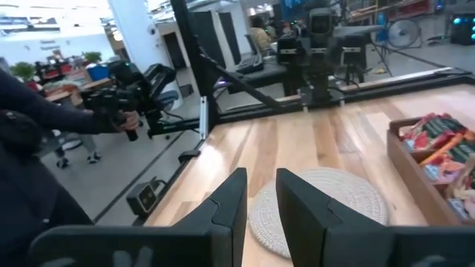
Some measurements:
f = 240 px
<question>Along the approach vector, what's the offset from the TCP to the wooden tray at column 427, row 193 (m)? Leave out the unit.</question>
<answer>0.151</answer>
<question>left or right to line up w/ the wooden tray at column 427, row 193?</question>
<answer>right</answer>
